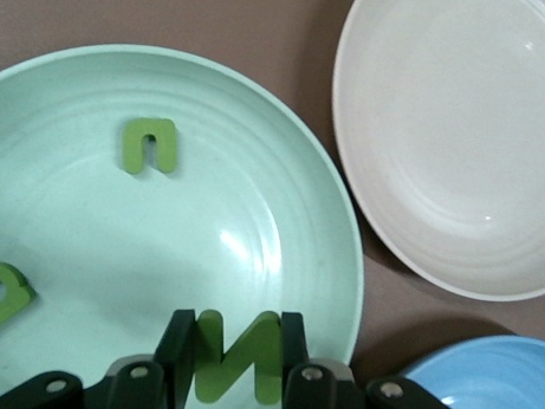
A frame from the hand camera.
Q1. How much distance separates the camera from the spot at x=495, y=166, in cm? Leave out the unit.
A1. 26.1

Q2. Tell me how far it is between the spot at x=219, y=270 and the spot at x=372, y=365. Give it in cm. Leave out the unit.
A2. 10.0

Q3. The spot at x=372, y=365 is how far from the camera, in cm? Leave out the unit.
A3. 24.6

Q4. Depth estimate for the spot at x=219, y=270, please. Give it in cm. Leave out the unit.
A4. 21.6

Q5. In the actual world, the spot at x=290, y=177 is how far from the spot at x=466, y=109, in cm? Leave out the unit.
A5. 11.6

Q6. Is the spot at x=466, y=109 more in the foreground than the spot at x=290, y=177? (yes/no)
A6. no

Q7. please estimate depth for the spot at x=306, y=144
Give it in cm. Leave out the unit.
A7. 20.4

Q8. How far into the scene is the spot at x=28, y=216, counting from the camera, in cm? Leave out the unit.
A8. 19.3

